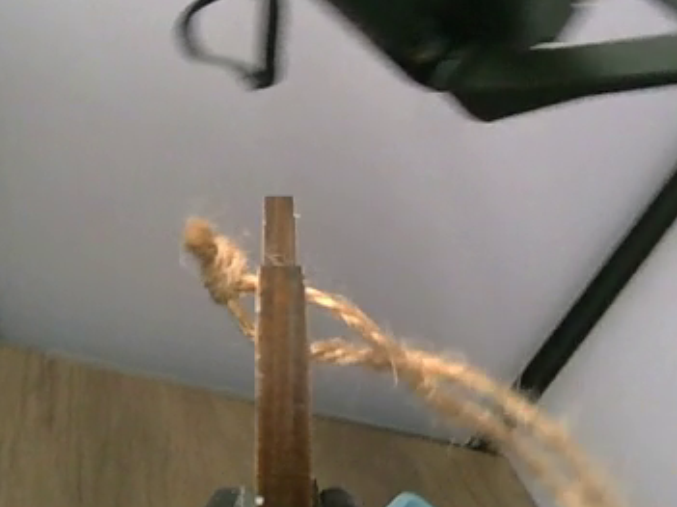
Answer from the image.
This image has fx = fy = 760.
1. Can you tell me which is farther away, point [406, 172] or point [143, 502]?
Point [406, 172]
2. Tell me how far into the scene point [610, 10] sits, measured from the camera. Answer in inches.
31.7 inches
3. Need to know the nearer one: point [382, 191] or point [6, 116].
Point [6, 116]
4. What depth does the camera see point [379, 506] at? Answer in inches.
32.6 inches
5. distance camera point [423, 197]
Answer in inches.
34.4 inches
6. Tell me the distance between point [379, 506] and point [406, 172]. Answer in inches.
14.5 inches
